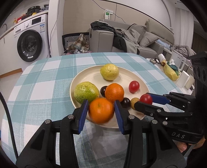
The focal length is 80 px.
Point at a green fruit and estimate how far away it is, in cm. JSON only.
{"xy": [86, 92], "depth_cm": 13.8}
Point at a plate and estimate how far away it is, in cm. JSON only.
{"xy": [90, 73], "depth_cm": 23.8}
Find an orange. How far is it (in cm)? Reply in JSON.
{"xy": [101, 111], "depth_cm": 10.6}
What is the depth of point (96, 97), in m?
0.145
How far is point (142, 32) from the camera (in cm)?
107.6
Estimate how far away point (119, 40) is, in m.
0.884
